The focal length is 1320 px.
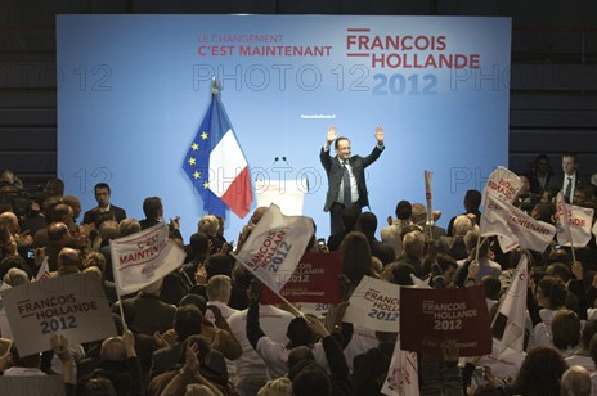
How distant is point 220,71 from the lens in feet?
60.3

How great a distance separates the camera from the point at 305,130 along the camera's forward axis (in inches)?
722

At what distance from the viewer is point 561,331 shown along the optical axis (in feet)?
24.7

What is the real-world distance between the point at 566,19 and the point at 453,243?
10567 millimetres

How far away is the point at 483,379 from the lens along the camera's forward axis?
7223mm

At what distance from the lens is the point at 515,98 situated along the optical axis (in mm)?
20518

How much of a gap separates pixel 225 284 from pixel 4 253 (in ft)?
10.3

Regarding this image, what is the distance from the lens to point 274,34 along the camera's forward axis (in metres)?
18.3

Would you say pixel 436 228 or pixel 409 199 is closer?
pixel 436 228

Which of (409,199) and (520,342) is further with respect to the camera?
(409,199)

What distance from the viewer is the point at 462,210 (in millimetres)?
18122

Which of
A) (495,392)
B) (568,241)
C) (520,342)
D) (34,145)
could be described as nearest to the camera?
(495,392)

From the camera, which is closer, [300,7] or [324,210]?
[324,210]

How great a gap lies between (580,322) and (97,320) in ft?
10.3

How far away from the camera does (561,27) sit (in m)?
20.4

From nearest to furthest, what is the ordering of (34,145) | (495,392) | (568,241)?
(495,392) → (568,241) → (34,145)

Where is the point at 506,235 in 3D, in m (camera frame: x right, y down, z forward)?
(1.57, 0.29, 9.93)

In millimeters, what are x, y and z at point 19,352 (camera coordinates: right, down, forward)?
(-1411, 786, 6681)

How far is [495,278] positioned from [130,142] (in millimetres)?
10305

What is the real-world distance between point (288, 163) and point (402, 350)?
11.7 m

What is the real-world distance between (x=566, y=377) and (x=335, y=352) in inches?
47.3

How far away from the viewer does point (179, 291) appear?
9.51 m

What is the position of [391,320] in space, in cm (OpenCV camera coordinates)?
(53, 70, 751)
